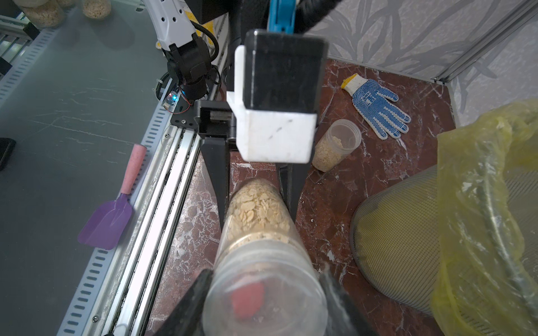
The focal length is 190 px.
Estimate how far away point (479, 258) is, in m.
0.167
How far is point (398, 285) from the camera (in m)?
0.306
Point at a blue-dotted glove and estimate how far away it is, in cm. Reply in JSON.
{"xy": [382, 114], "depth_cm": 54.3}
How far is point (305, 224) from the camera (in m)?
0.428
